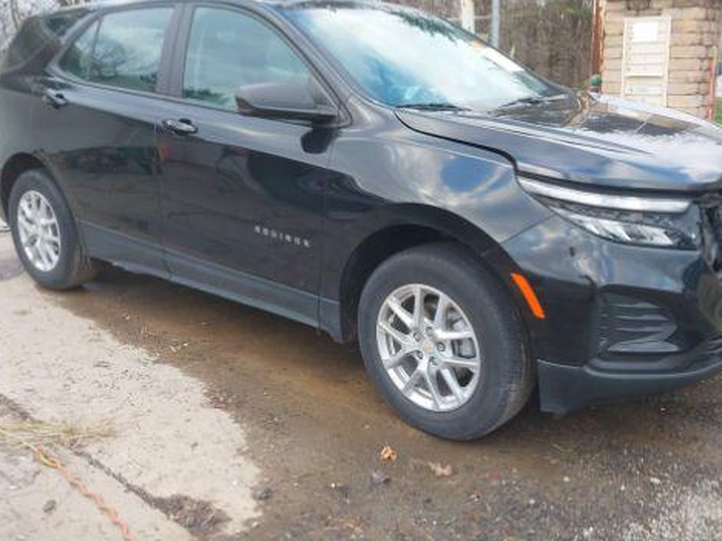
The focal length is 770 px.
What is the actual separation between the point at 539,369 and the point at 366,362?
815 millimetres

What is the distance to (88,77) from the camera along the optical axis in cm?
433

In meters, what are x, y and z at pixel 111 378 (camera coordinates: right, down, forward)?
(-1.19, 0.51, 3.73)

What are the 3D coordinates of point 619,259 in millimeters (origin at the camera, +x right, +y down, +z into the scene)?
(856, -36, 2542)

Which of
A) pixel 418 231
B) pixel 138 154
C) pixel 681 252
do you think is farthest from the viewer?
pixel 138 154

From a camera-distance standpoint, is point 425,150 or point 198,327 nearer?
point 425,150

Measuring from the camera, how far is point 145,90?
13.0 feet

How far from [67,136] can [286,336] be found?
66.2 inches

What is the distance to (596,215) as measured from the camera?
2.58m

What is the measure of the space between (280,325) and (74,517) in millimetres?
1842

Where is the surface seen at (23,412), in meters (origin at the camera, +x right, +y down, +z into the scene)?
(-1.46, 0.61, 3.40)

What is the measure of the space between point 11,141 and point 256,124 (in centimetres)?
215

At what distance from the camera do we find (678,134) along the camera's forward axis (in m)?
3.11

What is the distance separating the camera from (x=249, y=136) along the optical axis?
3.43 metres

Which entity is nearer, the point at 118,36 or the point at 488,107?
the point at 488,107

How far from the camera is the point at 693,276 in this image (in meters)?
2.55

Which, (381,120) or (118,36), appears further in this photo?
(118,36)

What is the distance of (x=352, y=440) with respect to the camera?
313cm

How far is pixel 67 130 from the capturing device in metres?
4.35

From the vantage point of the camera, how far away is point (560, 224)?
260 centimetres

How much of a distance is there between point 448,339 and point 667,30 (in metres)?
5.43

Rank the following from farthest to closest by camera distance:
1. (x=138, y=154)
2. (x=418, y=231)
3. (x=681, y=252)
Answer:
1. (x=138, y=154)
2. (x=418, y=231)
3. (x=681, y=252)

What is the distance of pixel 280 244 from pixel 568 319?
135cm
